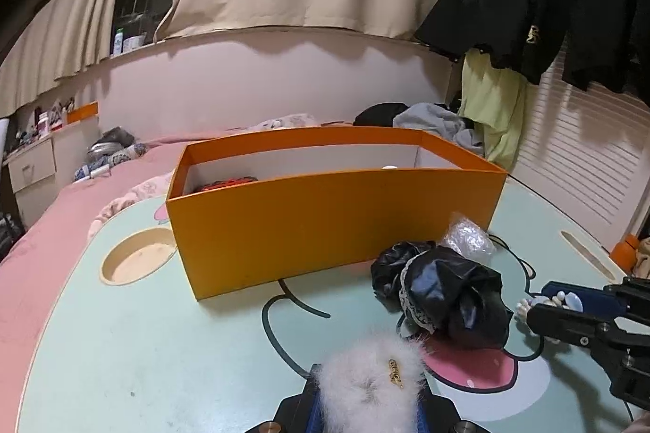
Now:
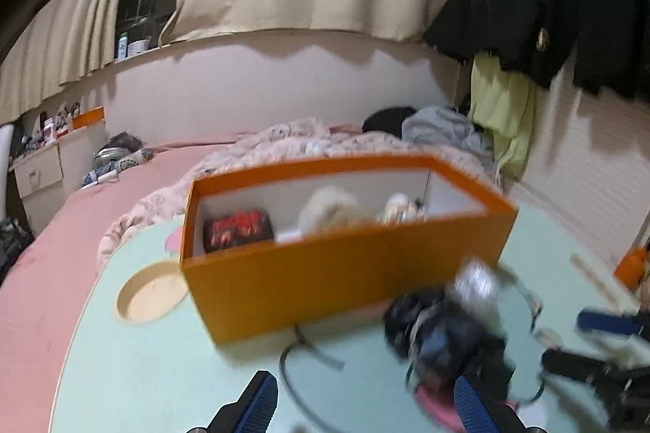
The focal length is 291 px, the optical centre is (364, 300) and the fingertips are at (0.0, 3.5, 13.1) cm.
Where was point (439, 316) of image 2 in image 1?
[429, 254]
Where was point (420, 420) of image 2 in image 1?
[414, 371]
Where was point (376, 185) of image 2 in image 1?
[366, 156]
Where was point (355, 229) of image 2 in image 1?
[346, 171]
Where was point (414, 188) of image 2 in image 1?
[403, 161]
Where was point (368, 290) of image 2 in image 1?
[356, 245]
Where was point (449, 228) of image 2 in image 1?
[438, 178]
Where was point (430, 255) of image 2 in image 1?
[420, 208]
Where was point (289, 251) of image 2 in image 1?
[279, 188]
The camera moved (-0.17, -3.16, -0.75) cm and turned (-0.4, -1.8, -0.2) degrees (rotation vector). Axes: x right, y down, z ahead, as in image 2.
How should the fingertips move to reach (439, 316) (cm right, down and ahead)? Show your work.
Match in image 1: (429, 254)
Lens distortion: small
Corrected for the turn = (429, 254) rotated by (0.4, 1.8, 0.2) degrees = (439, 252)
Shift in y = 252 − 316 = -64 px
Pixels from centre = 252 − 300 = -48 px
Depth = (focal length × move down − pixels from centre × move ahead) ÷ shift = (291 × (-3.16) − (-48) × (-0.75)) ÷ (-64) = (-919.56 − 36) ÷ (-64) = -955.56 ÷ (-64) = 14.9 cm
Right of the camera ≈ 4.0 cm
Down from the camera ≈ 0.8 cm
Offset = (right, down, depth) − fingertips = (4.0, 0.8, 14.9) − (0.0, 3.5, 13.1) = (4.0, -2.7, 1.8) cm
Between the fingers? no
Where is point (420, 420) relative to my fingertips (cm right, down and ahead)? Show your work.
Match in image 1: (414, 371)
Lens distortion: too large to triangulate
Depth ≈ 14.8 cm
Right of the camera ≈ 3.1 cm
Down from the camera ≈ 6.6 cm
Offset = (right, down, depth) − fingertips = (3.1, 6.6, 14.8) − (0.0, 3.5, 13.1) = (3.1, 3.1, 1.7) cm
Between the fingers? no
